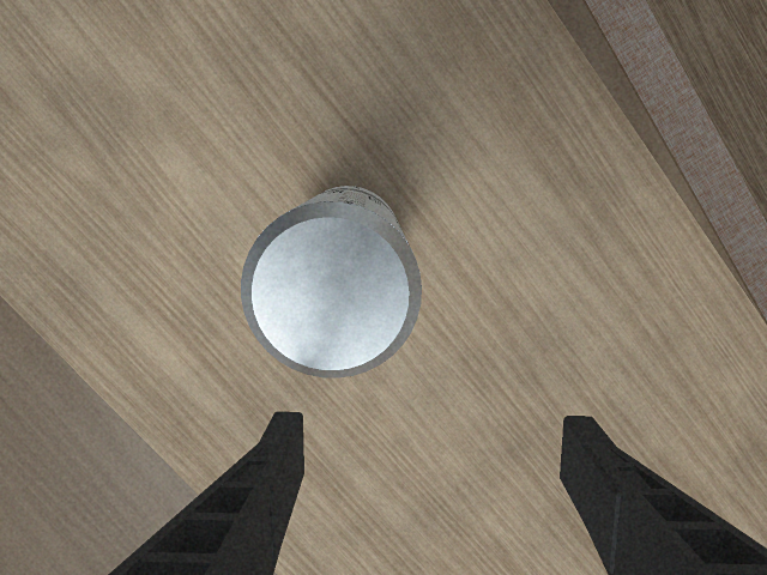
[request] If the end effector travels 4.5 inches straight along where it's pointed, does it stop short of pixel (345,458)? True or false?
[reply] true
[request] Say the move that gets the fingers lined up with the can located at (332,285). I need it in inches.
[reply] 1.1 inches left, then 1.7 inches up
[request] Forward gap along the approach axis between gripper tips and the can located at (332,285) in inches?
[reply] roughly 0.5 inches
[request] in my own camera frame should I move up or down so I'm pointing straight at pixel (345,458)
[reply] down
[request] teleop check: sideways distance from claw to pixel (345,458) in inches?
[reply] 1.5 inches left
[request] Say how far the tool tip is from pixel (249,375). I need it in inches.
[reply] roughly 6.8 inches
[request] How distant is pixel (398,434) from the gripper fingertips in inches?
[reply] roughly 6.5 inches
